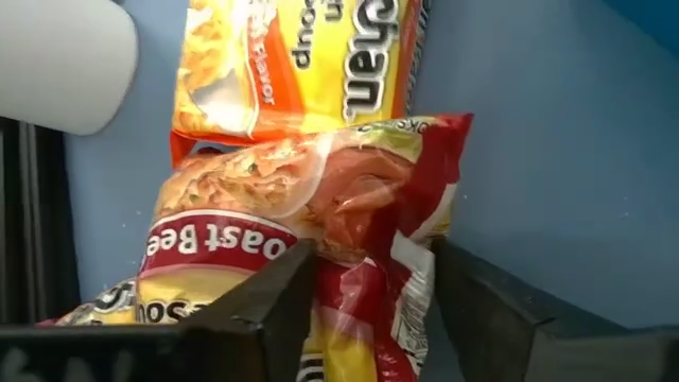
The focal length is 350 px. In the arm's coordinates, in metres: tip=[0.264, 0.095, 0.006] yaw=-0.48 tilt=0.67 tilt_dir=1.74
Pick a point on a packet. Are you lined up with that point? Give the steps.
Packet: pixel (350, 187)
Going straight down, the gripper lands at: (374, 254)
Offset right in the image ≈ 0.001 m
Offset up in the image ≈ 0.019 m
Image right, in the arm's axes = (cos(yaw), sin(yaw)) = (cos(-0.48), sin(-0.48)) = (0.887, -0.462)
Image up, in the arm's axes = (-sin(yaw), cos(yaw)) = (0.462, 0.887)
Move = offset right × image right + offset up × image up = 0.001 × (0.887, -0.462) + 0.019 × (0.462, 0.887) = (0.010, 0.016) m
New position = tip + move = (0.264, 0.095) + (0.010, 0.016) = (0.274, 0.111) m
Length of the move = √(0.010² + 0.016²) = 0.019 m
Lined up (within 0.02 m)? 0.019 < 0.02, so yes
